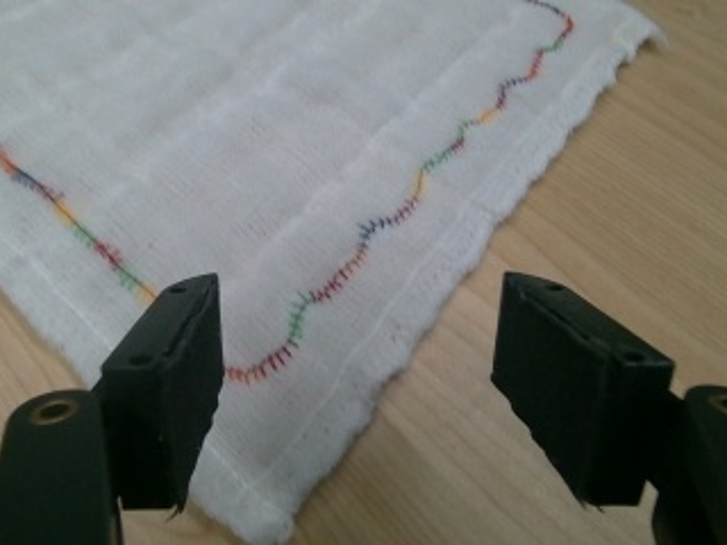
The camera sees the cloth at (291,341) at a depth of 14.0 centimeters.
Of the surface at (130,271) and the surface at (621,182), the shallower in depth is the surface at (130,271).
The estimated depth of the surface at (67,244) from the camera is 14.3 centimeters.
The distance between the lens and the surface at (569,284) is 16.4 centimeters.
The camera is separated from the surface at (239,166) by 16.6 centimeters.
